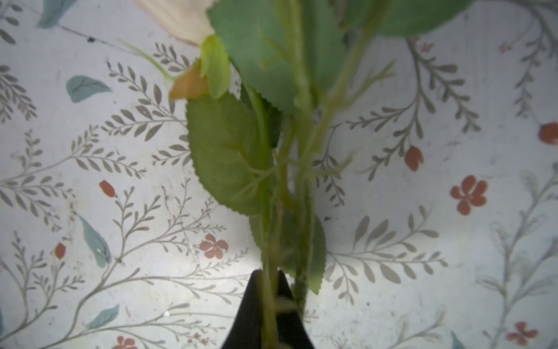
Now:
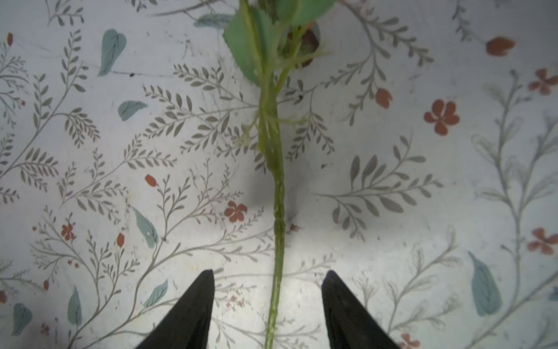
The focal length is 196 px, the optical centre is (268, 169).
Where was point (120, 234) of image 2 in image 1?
[60, 244]
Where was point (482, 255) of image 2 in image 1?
[463, 336]
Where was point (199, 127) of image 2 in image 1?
[181, 137]
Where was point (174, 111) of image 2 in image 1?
[149, 107]
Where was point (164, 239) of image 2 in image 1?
[119, 260]
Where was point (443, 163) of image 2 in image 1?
[454, 243]
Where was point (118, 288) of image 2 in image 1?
[53, 303]
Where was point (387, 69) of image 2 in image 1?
[428, 125]
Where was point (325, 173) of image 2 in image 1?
[328, 226]
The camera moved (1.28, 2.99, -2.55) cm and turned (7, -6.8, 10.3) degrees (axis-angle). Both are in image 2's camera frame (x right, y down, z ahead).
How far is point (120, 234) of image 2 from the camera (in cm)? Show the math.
In image 1: (60, 244)
Lens distortion: small
Without the rotation = (60, 244) rotated by (-7, 6.8, -10.3) degrees = (110, 296)
Disparity in y = 296 − 234 = 62 px
Pixels from centre = 296 − 169 = 127 px
Depth = (focal length × move down − pixels from centre × move ahead) ÷ disparity = (196 × 2.99 − 127 × (-2.55)) ÷ 62 = (586.04 − (-323.85)) ÷ 62 = 909.89 ÷ 62 = 14.7 cm
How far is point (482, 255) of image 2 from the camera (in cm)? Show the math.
In image 1: (463, 336)
Lens distortion: small, but non-square pixels can throw off triangulation
Estimated depth ≈ 10.6 cm
